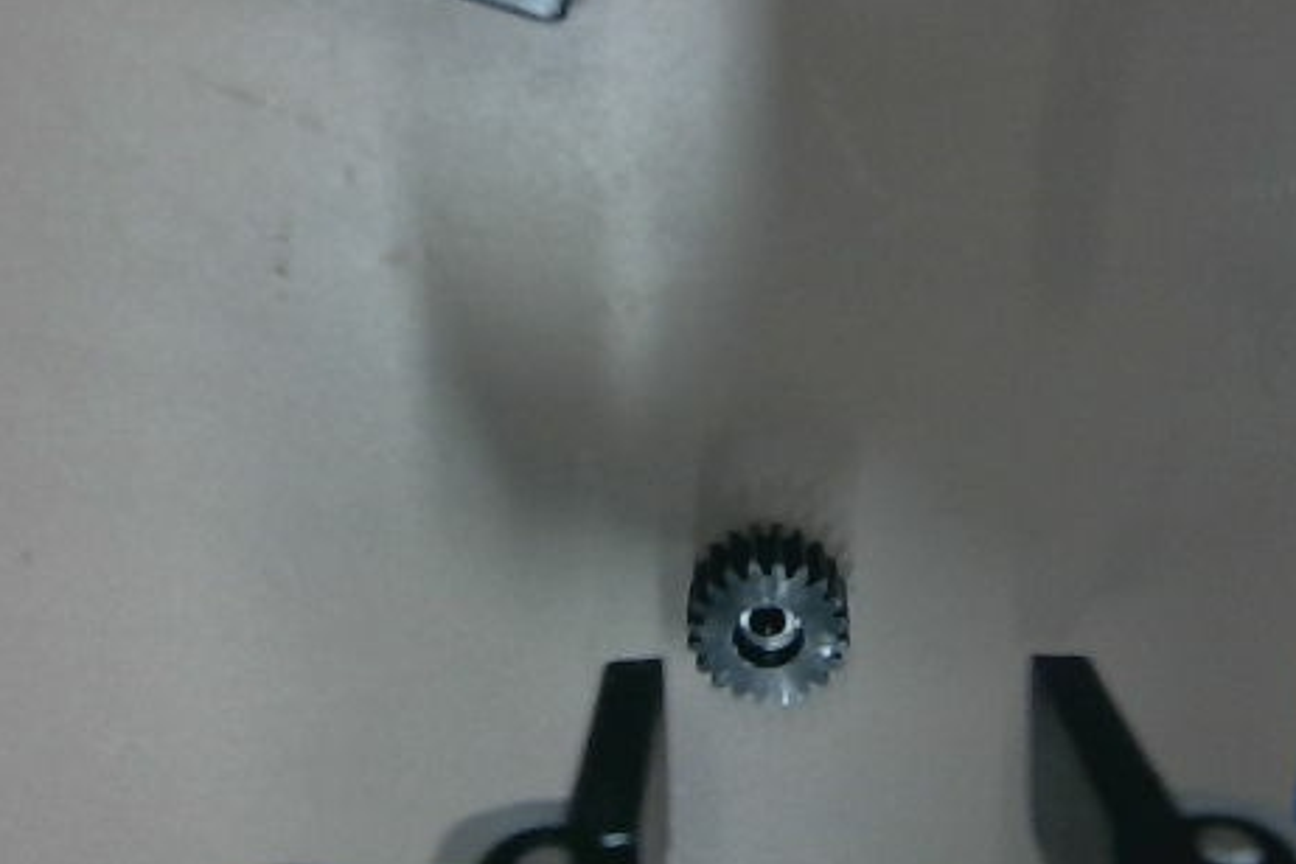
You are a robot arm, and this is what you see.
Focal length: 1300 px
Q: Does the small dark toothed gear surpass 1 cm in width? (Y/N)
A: Y
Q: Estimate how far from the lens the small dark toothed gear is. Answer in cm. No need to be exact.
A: About 17 cm.
